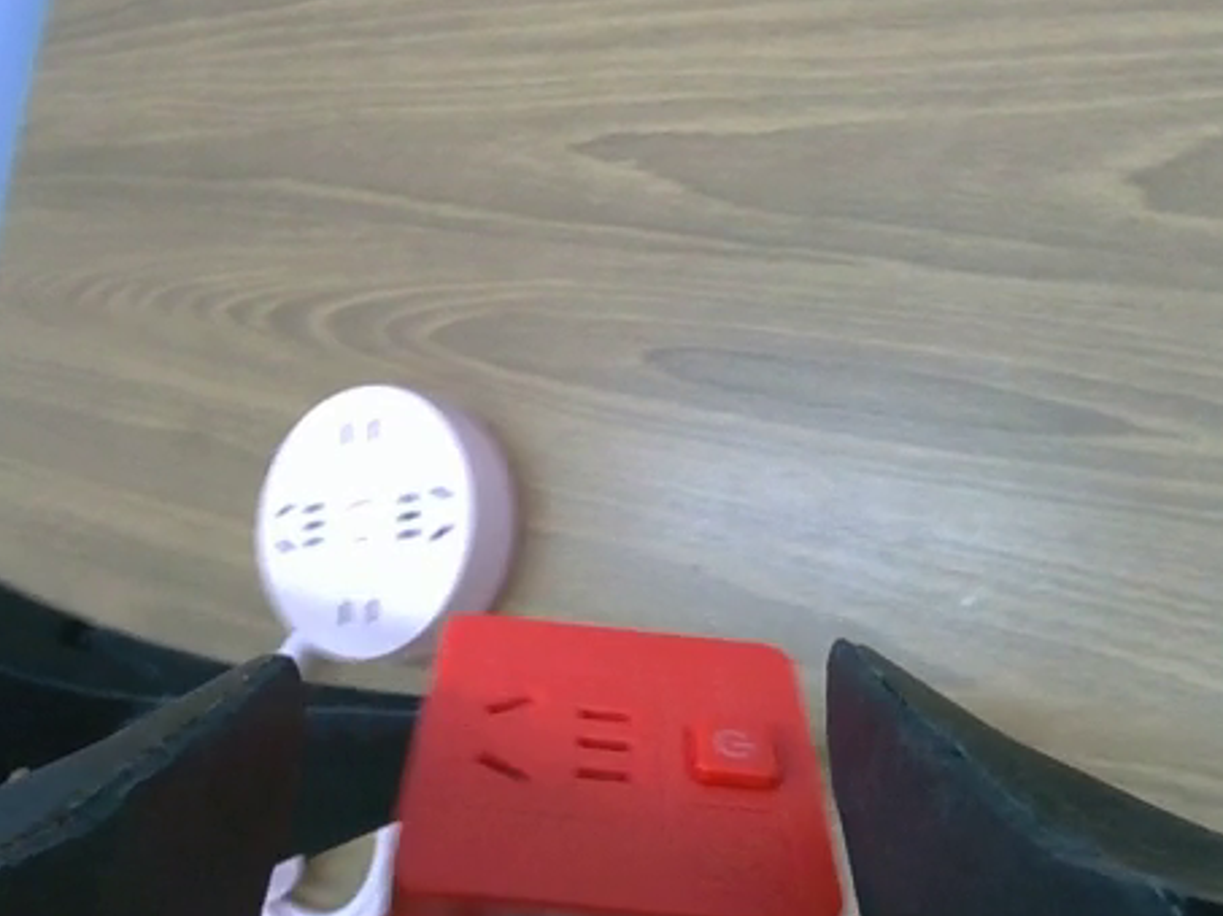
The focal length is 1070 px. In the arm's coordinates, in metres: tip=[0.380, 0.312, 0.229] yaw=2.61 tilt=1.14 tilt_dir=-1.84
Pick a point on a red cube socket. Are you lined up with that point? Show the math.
Red cube socket: pixel (614, 914)
Going straight down, the gripper lands at: (609, 680)
Gap right in the image ≈ 0.013 m
Gap up in the image ≈ -0.030 m
Image right, in the arm's axes = (cos(yaw), sin(yaw)) = (cos(2.61), sin(2.61)) = (-0.862, 0.507)
Image up, in the arm's axes = (-sin(yaw), cos(yaw)) = (-0.507, -0.862)
Move = gap right · image right + gap up · image up = 0.013 · (-0.862, 0.507) + (-0.030) · (-0.507, -0.862) = (0.004, 0.032) m
New position = tip + move = (0.380, 0.312) + (0.004, 0.032) = (0.384, 0.344) m
Length of the move = √(0.004² + 0.032²) = 0.032 m
Lined up (within 0.02 m)? 0.032 ≥ 0.02, so no
